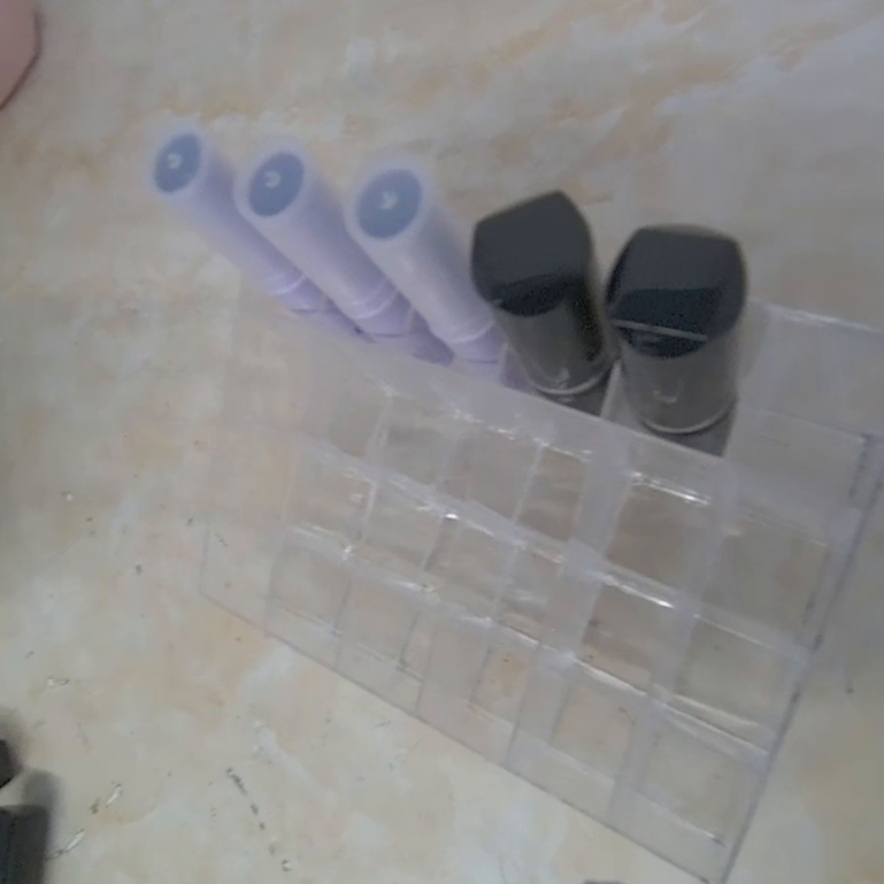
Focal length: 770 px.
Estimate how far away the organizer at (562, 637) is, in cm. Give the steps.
Physical size ≈ 18.9 cm
Edges: (226, 387), (825, 619)
Size in pixels = √((825 - 226)² + (619 - 387)²) = 642 px
Depth = focal length · physical size / size in pixels = 770 · 18.9 / 642 = 22.7 cm
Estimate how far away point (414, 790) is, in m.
0.22
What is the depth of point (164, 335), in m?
0.28
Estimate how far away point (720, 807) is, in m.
0.18
